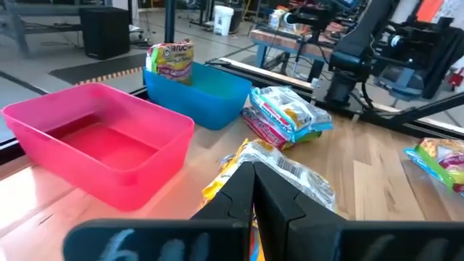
In the wrist image, what vertical offset does the packet @ (170, 56) have from the end effector's pointing axis? [metres] -> up by 0.039 m
Lateral shift needed to align the end effector with the packet @ (170, 56)? [metres] -> left by 0.129 m
Question for the scene: gripper goes 0.8 m ahead in its facing direction — is the packet @ (170, 56) still beyond it? Answer yes or no. -> no
